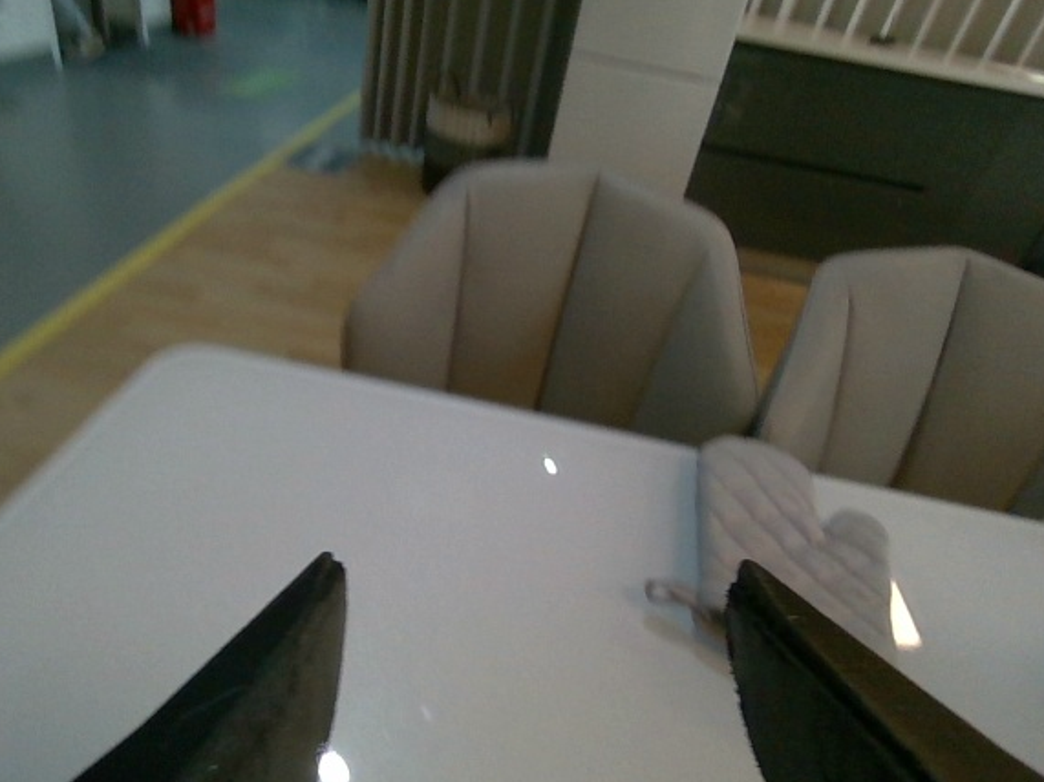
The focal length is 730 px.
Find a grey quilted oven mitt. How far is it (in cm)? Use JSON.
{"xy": [757, 516], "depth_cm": 60.0}
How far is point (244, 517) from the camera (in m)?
0.564
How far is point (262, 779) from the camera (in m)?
0.075
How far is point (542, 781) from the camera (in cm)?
42.1
